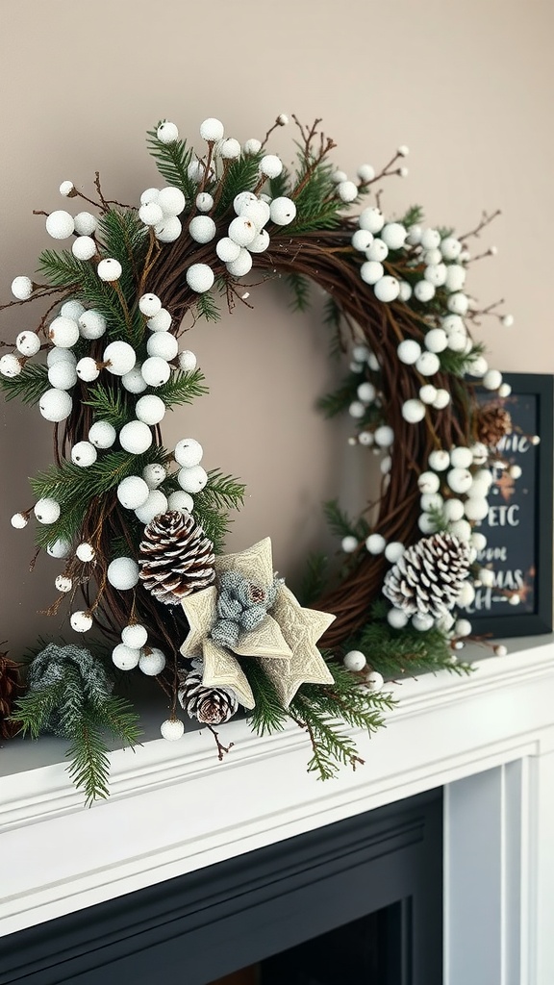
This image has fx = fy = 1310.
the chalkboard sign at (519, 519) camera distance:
142cm
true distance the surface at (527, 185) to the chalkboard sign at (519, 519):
44cm
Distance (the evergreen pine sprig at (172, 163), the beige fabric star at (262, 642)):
40cm
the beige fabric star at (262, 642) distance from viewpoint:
104cm
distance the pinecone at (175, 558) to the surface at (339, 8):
65cm
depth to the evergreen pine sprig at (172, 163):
109cm
